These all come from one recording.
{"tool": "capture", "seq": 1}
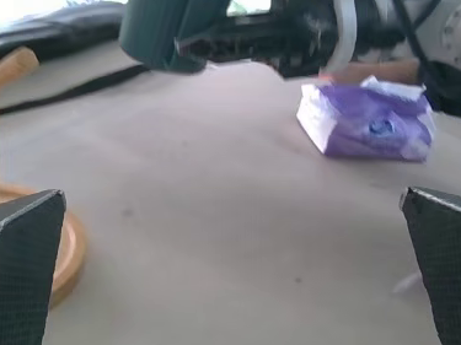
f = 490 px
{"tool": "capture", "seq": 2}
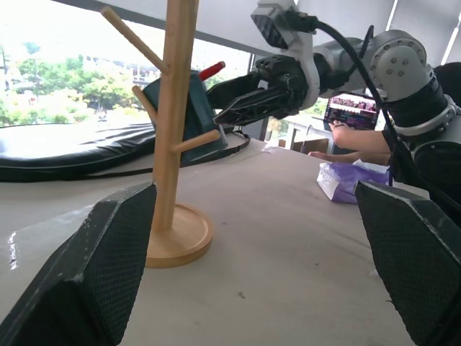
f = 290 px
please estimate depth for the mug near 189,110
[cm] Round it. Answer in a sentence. Along the camera's viewing axis, the mug near 189,110 is 27 centimetres out.
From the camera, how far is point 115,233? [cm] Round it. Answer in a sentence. In this image, the depth of point 115,233 is roughly 7 centimetres.
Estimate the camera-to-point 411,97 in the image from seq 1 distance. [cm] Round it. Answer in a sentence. Point 411,97 in the image from seq 1 sits 51 centimetres from the camera.
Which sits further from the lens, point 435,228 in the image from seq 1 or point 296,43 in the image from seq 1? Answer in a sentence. Between point 296,43 in the image from seq 1 and point 435,228 in the image from seq 1, the one lying at greater depth is point 296,43 in the image from seq 1.
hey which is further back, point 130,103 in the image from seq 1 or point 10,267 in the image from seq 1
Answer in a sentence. Depth comparison of point 130,103 in the image from seq 1 and point 10,267 in the image from seq 1: the farther is point 130,103 in the image from seq 1.
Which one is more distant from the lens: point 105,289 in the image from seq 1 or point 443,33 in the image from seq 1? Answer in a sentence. For point 105,289 in the image from seq 1 versus point 443,33 in the image from seq 1, the deeper object is point 443,33 in the image from seq 1.
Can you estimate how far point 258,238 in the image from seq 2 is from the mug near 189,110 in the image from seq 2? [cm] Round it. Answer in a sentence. From the mug near 189,110 in the image from seq 2 to point 258,238 in the image from seq 2 it is 18 centimetres.
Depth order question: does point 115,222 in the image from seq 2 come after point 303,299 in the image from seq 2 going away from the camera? no
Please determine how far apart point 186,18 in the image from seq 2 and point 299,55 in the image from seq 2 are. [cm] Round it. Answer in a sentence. The estimated distance from point 299,55 in the image from seq 2 to point 186,18 in the image from seq 2 is 12 centimetres.
